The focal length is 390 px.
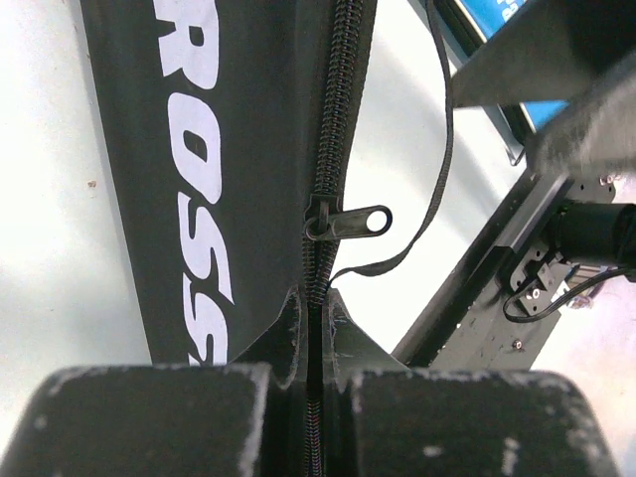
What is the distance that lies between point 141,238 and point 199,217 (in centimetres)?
4.8

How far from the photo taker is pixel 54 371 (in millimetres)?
219

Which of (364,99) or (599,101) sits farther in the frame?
(364,99)

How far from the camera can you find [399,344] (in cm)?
33.9

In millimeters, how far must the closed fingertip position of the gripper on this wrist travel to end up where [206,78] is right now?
107

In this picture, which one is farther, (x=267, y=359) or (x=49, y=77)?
(x=49, y=77)

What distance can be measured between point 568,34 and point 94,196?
0.812 ft

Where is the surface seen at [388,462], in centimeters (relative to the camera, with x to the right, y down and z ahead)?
(0.5, 1.7, 2.9)

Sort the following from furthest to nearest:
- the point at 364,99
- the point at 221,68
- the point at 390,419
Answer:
1. the point at 364,99
2. the point at 221,68
3. the point at 390,419

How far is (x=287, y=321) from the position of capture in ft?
0.36

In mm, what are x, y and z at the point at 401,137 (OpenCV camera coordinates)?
(66, -86, 319)

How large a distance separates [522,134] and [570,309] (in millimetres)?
215

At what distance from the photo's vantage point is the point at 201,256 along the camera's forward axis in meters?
0.21

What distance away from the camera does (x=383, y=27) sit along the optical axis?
0.30 m

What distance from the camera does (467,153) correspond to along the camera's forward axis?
355 mm

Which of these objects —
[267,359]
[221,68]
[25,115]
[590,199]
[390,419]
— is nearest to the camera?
[390,419]

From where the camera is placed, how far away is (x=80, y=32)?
8.38 inches

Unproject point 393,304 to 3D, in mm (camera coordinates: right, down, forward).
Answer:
(61, 53, 329)

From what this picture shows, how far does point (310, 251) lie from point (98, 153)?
0.17 m

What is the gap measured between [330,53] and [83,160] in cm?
17.4

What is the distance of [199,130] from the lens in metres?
0.19

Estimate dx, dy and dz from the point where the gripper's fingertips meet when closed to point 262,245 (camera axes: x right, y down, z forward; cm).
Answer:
(-2.4, -1.6, 2.2)

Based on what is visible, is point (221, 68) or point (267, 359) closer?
point (267, 359)

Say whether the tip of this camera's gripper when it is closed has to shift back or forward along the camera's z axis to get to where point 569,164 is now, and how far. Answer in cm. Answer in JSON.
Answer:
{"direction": "back", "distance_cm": 4.6}

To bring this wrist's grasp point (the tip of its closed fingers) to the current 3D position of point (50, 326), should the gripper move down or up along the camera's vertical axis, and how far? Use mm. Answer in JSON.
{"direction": "down", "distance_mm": 30}

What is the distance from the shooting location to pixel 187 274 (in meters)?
0.22

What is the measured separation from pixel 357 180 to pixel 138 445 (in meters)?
0.28
